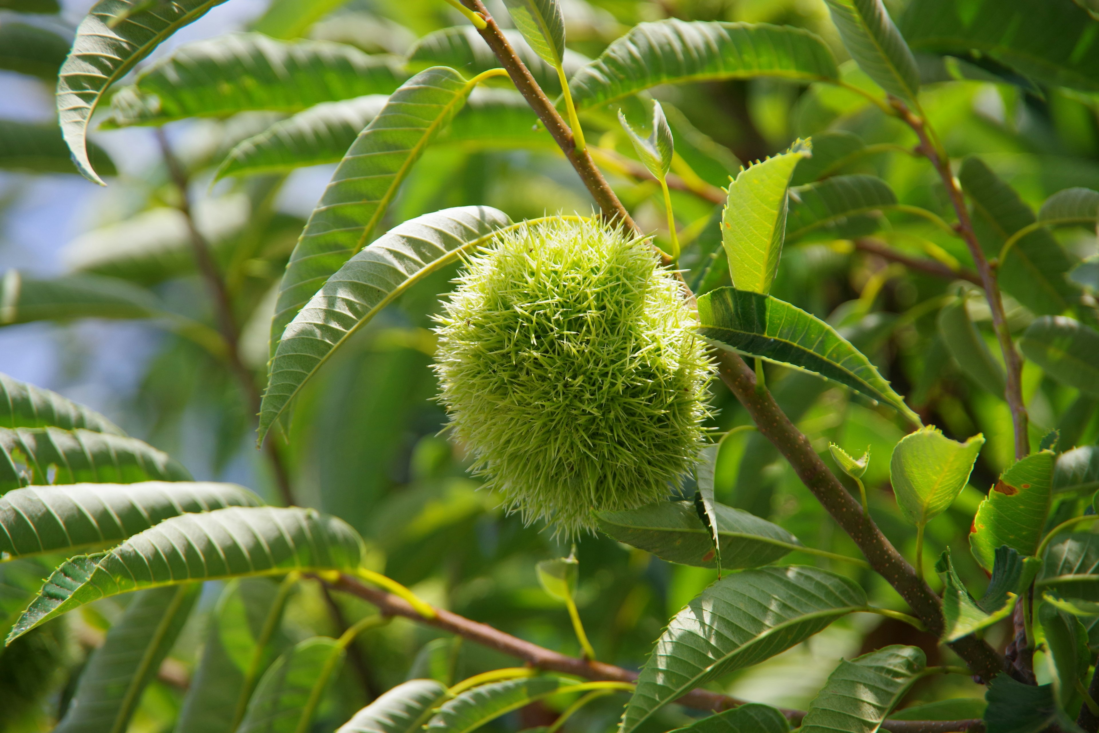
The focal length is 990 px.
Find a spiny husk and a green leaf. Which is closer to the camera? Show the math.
Spiny husk: at (571, 372), depth ≈ 22.9 cm
Green leaf: at (199, 556), depth ≈ 25.8 cm
Comparison: 22.9 < 25.8
Closer to the camera: spiny husk
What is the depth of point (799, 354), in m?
0.216
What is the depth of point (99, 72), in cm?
22.7
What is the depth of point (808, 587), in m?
0.240
